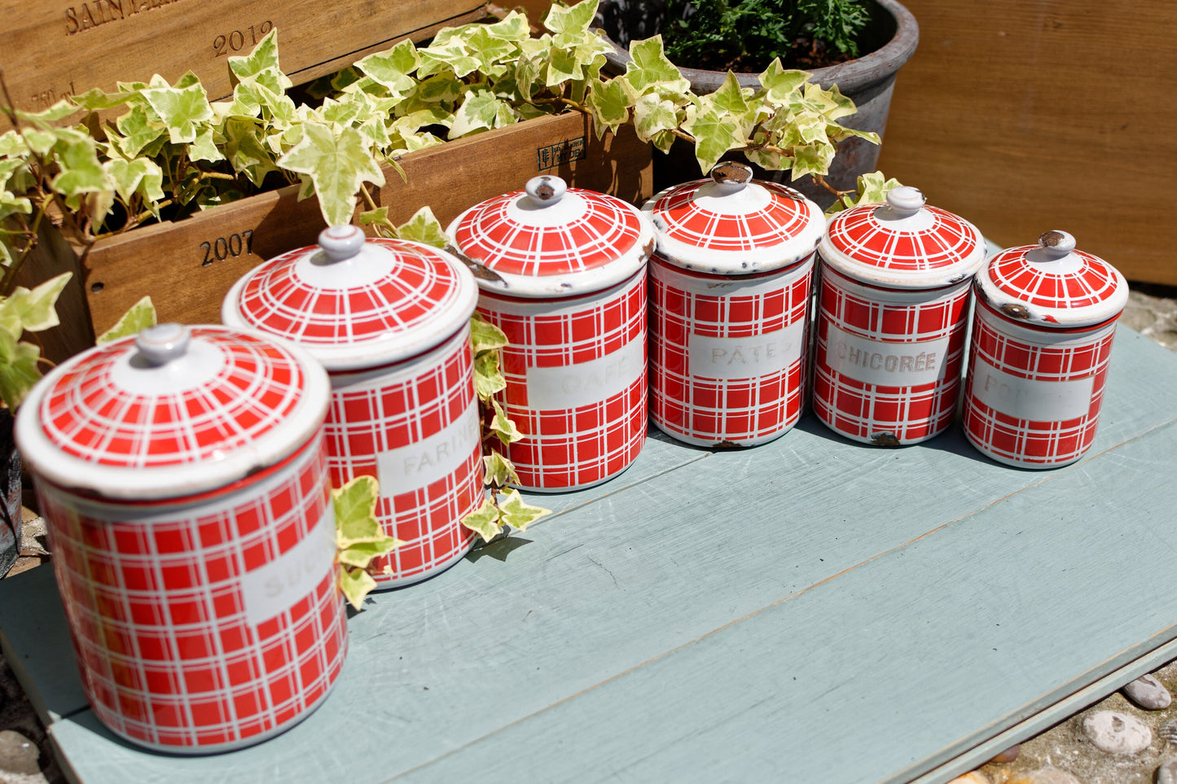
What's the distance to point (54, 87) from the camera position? 39.9 inches
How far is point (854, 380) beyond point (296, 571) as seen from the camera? 8.8 inches
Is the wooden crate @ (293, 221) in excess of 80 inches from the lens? no
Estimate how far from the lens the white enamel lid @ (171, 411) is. 32.0 inches
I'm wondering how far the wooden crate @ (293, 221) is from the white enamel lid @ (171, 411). 9.5 inches
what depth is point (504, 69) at 44.6 inches
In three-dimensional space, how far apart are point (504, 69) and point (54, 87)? 11.2 inches
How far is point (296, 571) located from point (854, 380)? 15.6 inches
